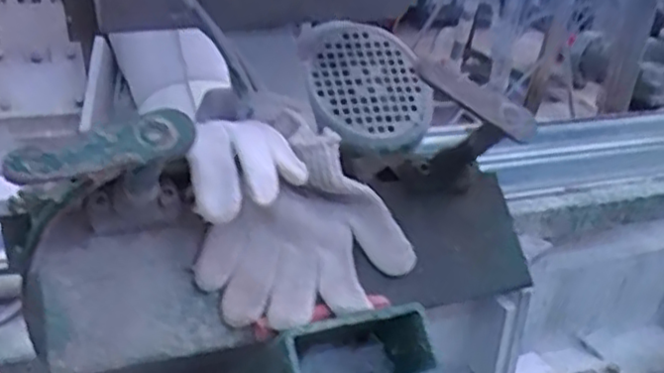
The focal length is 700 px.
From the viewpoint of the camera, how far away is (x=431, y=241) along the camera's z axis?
54.3cm

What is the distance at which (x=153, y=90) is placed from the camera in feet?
3.991

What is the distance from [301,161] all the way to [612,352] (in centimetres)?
120.1

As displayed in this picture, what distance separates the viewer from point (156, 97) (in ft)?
3.985

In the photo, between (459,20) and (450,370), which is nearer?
(450,370)

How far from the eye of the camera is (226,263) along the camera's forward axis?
461 millimetres

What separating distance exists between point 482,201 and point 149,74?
820mm

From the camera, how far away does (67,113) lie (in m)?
1.253

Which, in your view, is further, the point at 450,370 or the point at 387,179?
the point at 450,370

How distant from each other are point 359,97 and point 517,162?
2.631ft

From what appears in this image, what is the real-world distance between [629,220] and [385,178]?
39.16 inches

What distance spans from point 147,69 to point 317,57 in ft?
2.197

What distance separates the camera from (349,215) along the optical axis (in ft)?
1.664

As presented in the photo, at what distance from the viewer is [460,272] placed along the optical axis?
1.744 feet

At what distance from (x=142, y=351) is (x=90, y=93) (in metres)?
0.935

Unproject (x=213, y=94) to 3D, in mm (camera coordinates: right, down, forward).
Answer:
(-119, -92, 700)

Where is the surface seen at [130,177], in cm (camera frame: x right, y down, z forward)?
(-11.6, -0.5, 40.0)

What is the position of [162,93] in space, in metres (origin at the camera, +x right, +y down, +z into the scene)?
(-0.296, -0.162, 1.212)

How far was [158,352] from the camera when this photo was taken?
16.99 inches

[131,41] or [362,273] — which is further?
[131,41]

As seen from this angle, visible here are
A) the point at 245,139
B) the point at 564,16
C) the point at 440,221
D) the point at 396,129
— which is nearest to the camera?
the point at 245,139

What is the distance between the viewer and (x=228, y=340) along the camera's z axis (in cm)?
44.9

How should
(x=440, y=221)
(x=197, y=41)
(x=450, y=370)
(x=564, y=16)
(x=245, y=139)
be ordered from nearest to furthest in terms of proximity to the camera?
(x=245, y=139) < (x=440, y=221) < (x=197, y=41) < (x=450, y=370) < (x=564, y=16)
